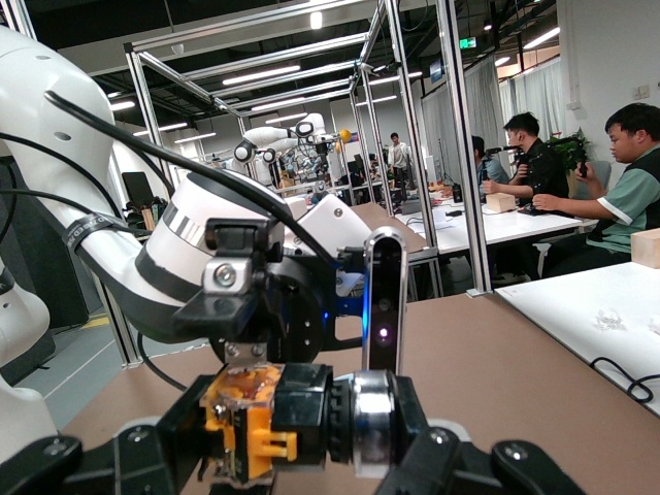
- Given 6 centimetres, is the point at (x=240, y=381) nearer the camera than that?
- Nope.
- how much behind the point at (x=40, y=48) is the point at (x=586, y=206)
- Approximately 167.6 centimetres.
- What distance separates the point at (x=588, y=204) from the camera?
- Approximately 203.7 centimetres.
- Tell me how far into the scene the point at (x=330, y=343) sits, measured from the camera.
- Approximately 27.8 centimetres.
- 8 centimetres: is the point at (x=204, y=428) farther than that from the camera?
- Yep.
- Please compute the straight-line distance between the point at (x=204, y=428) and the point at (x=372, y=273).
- Approximately 10.4 centimetres.
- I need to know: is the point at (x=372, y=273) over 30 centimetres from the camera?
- Nope.
